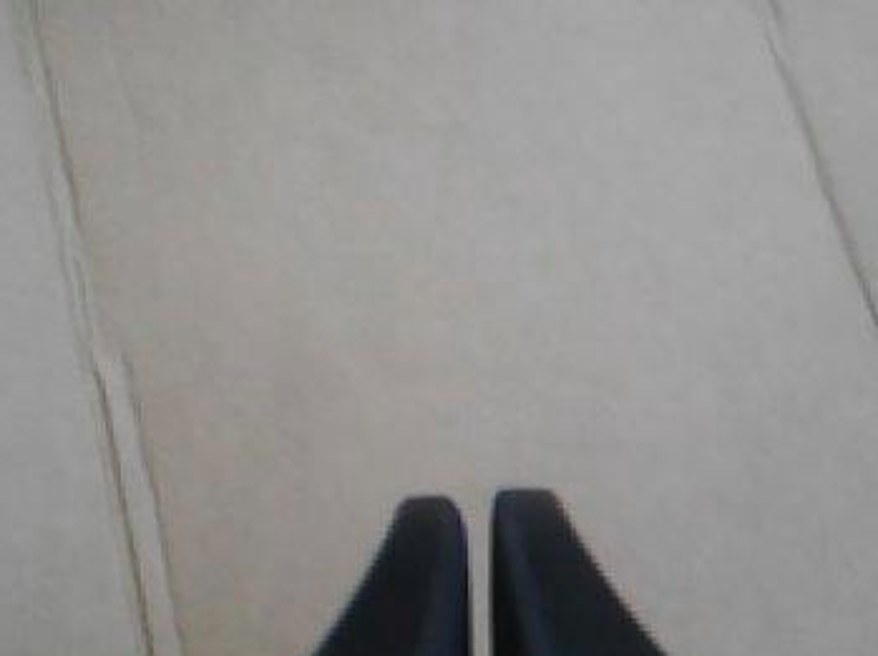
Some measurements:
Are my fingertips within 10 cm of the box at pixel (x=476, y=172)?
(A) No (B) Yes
A
